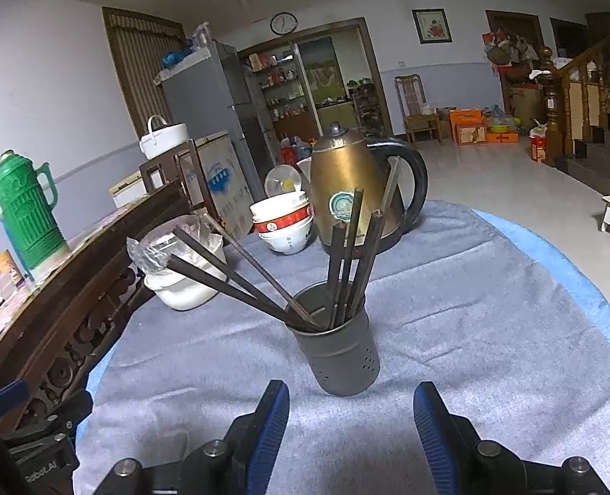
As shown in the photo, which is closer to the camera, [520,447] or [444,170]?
[520,447]

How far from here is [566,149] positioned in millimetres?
2177

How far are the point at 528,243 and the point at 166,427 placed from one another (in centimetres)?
62.4

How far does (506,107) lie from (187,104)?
4.344 metres

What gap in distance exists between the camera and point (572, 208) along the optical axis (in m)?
1.600

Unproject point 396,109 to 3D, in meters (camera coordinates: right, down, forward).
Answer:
(1.259, -2.087, 4.236)

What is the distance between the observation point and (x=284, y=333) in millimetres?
440

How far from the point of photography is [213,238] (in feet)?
2.049

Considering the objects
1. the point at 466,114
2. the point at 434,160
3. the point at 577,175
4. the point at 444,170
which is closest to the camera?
the point at 577,175

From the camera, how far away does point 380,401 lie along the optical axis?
28.3 centimetres

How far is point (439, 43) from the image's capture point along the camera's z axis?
3.646 m

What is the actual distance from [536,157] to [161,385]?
3.547 meters

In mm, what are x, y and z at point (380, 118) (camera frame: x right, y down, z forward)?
(1097, -2059, 4597)

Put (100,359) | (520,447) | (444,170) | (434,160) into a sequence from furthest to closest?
(434,160), (444,170), (100,359), (520,447)

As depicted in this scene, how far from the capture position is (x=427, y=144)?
3990 mm

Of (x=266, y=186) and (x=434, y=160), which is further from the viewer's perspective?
(x=434, y=160)

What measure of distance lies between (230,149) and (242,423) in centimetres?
275.2

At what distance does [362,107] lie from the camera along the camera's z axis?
4.634 metres

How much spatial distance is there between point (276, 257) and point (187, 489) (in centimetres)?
62.1

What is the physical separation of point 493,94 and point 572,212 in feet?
10.760

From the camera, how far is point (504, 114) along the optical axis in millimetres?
3638

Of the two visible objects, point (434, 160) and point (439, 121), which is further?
point (439, 121)

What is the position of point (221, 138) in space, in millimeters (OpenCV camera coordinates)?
(-696, -918, 2465)
